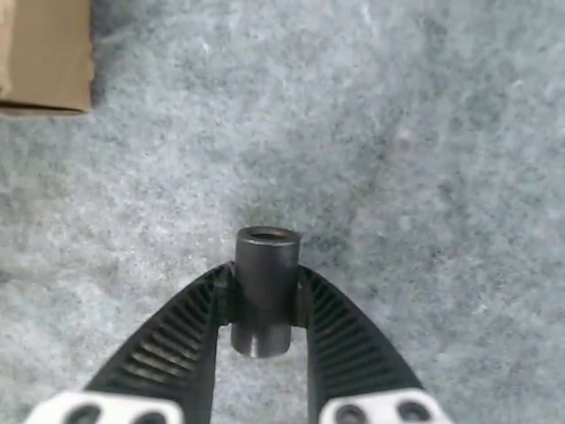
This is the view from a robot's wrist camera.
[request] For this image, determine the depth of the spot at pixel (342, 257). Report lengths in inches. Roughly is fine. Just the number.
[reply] 5
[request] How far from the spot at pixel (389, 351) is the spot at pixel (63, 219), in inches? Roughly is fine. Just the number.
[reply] 4
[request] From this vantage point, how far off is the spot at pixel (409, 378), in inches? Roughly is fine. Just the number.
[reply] 3
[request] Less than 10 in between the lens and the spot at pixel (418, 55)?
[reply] Yes.
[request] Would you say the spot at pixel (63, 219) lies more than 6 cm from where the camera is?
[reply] Yes.
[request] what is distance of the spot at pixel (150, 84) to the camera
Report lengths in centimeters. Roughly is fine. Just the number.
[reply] 12
